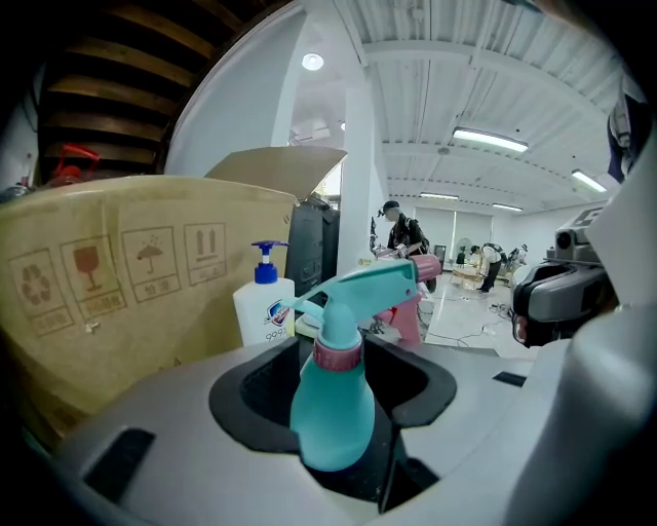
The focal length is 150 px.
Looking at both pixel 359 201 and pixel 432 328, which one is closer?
pixel 359 201

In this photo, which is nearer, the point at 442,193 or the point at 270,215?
the point at 270,215

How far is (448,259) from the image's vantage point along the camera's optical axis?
4.662 meters

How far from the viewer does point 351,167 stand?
3.867ft

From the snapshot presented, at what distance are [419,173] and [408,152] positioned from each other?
140.4 centimetres

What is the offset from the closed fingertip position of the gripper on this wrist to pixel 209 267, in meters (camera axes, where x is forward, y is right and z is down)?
(0.048, -0.150, -0.047)

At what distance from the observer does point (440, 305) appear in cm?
283.4

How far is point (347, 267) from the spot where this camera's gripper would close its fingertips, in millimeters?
1228

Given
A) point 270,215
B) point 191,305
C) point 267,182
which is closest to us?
point 191,305

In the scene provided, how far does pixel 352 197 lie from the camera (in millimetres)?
1216

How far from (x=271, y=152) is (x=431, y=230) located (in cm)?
573.4

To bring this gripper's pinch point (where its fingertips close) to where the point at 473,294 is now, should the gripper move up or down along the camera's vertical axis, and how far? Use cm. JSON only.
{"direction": "down", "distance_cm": 82.0}

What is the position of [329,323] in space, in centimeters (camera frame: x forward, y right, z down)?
(8.2, 0.0, 3.3)

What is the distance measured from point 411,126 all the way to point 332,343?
9.958ft

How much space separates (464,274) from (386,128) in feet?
15.248

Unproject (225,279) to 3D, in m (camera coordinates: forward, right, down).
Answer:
(0.181, -0.137, 0.023)

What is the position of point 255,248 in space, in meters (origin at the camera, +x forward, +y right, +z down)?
(0.216, -0.110, -0.021)

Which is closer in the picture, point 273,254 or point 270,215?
point 270,215

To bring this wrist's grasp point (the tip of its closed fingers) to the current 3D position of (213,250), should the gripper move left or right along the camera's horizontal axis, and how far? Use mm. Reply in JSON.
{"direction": "left", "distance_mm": 144}

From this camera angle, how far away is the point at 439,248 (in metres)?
4.728

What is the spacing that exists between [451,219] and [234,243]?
617.5 cm

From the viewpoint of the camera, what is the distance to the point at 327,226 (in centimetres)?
139.8

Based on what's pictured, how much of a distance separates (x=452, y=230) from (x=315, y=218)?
5.549 metres

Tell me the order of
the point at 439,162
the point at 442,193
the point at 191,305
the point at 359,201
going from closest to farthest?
the point at 191,305 < the point at 359,201 < the point at 439,162 < the point at 442,193

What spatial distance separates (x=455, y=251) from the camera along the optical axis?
4535 millimetres

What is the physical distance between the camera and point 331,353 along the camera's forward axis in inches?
3.28

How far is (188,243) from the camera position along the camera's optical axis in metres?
0.128
